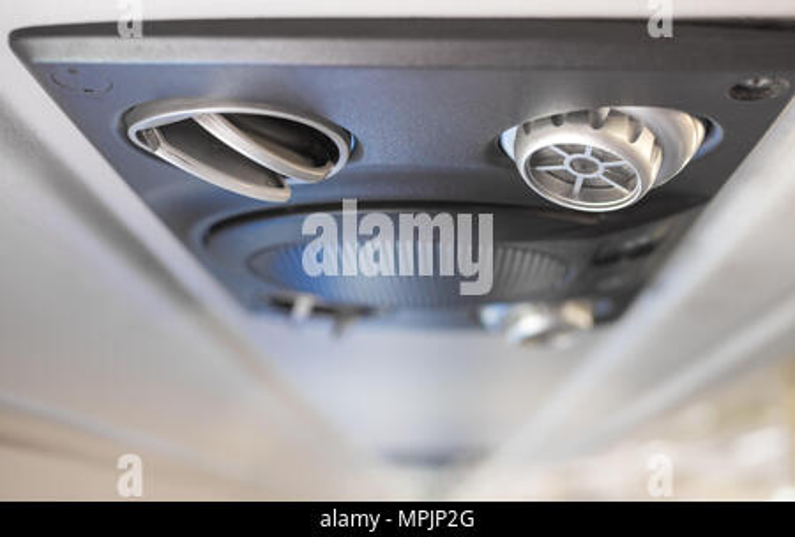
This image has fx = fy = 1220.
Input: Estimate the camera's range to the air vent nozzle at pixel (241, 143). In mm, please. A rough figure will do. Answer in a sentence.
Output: The distance from the camera to the air vent nozzle at pixel (241, 143) is 295mm.
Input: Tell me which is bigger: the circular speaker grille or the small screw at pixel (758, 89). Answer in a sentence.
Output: Comparing the real dimensions of the circular speaker grille and the small screw at pixel (758, 89), the bigger is the circular speaker grille.
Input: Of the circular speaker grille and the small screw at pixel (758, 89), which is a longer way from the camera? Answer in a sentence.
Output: Of the circular speaker grille and the small screw at pixel (758, 89), the more remote from the camera is the circular speaker grille.
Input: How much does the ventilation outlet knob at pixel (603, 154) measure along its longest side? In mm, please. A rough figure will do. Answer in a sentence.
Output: The longest measurement of the ventilation outlet knob at pixel (603, 154) is around 45mm.
